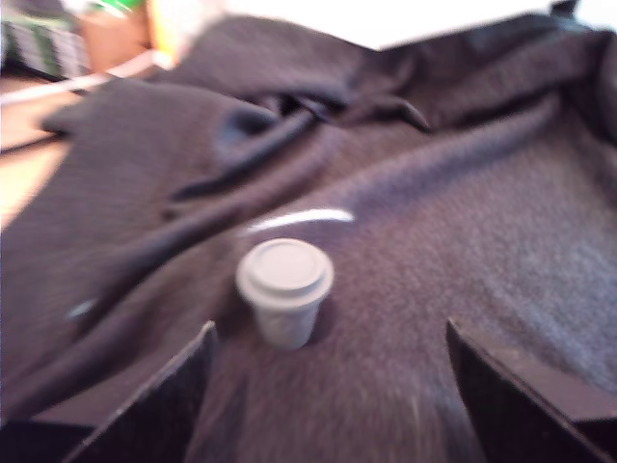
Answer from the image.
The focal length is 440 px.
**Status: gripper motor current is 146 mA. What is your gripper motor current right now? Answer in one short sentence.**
My gripper motor current is 146 mA.

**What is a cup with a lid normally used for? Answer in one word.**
Drinking

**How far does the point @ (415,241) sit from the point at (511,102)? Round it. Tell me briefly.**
Looks like 16 centimetres.

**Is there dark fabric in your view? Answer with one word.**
Yes

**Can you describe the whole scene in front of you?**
A small, pale object shaped like a lidded takeaway cup stands on a rumpled dark grey cloth. The tips of my gripper reach in from the lower left and right, and the background is blurry and bright, with some colourful items at the upper left.

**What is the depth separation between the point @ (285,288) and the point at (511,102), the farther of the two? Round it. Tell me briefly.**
The point at (511,102) sits 17 centimetres further back.

